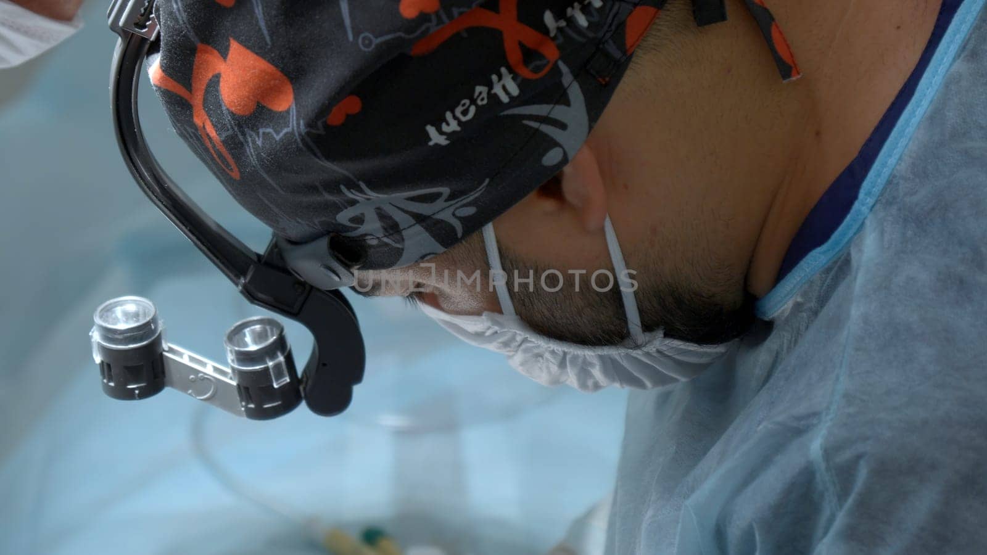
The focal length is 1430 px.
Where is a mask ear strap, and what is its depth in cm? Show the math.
Position in the image: (624, 285)
Endpoints: (607, 214), (640, 344)
Size in pixels = √((640 − 607)² + (344 − 214)²) = 134 px
True size ≈ 5.7 cm
Distance from the camera = focal length × true size / size in pixels = 1430 × 5.7 / 134 = 60.8 cm
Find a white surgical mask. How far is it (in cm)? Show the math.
Position in the image: (580, 359)
Endpoints: (422, 308), (707, 364)
Size in pixels = √((707 − 422)² + (364 − 308)²) = 290 px
True size ≈ 13.2 cm
Distance from the camera = focal length × true size / size in pixels = 1430 × 13.2 / 290 = 65.1 cm
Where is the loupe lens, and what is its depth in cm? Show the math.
Position in the image: (263, 367)
Endpoints: (249, 318), (276, 415)
Size in pixels = √((276 − 249)² + (415 − 318)²) = 101 px
True size ≈ 4.8 cm
Distance from the camera = focal length × true size / size in pixels = 1430 × 4.8 / 101 = 68.0 cm
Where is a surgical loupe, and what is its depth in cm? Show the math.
Position in the image: (190, 371)
Endpoints: (93, 340), (298, 383)
Size in pixels = √((298 − 93)² + (383 − 340)²) = 209 px
True size ≈ 10.0 cm
Distance from the camera = focal length × true size / size in pixels = 1430 × 10.0 / 209 = 68.4 cm
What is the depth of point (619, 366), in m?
0.658
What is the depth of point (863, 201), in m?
0.534
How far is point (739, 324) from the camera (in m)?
0.624
